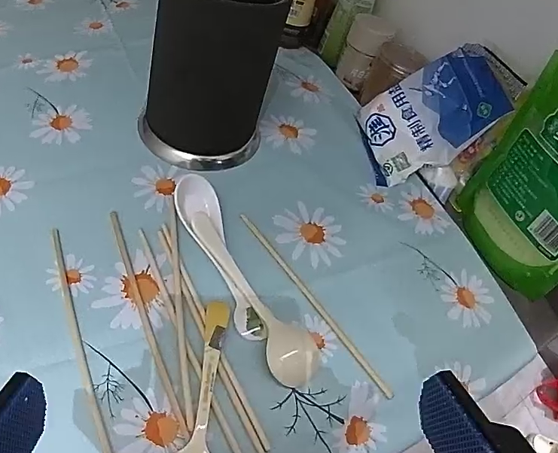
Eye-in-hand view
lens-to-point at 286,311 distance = 13.9 inches
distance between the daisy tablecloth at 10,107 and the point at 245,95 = 9.8 inches
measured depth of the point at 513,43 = 16.5 inches
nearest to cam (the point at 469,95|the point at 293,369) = the point at 293,369
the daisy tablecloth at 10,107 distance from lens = 16.2 inches
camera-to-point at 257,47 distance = 13.6 inches
